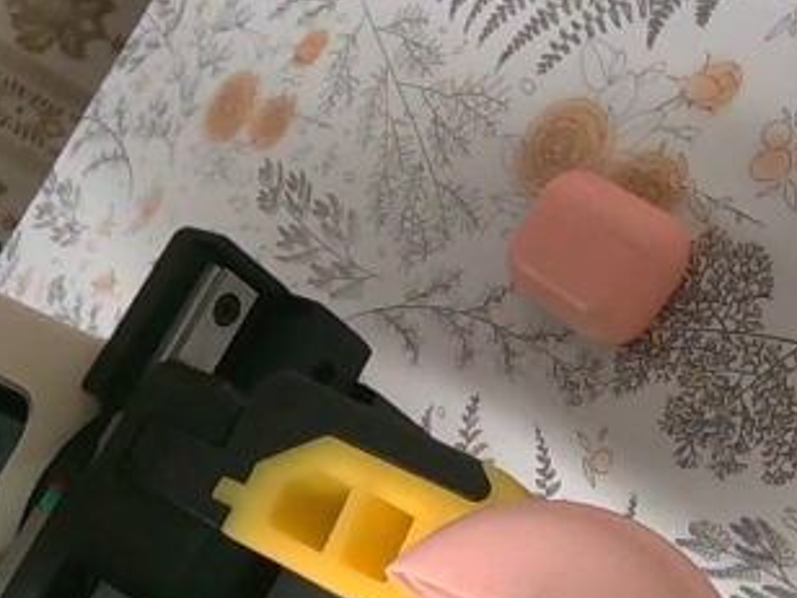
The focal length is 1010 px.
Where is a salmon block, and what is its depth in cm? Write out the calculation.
Pixel: (596, 254)
Endpoints: (563, 322), (632, 195)
Size in pixels = √((632 − 563)² + (322 − 195)²) = 145 px
Physical size ≈ 4.4 cm
Depth = focal length × physical size ÷ size in pixels = 1010 × 4.4 ÷ 145 = 30.6 cm
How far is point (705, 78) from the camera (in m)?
0.328
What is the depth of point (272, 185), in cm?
45.9
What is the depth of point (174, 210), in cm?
50.6
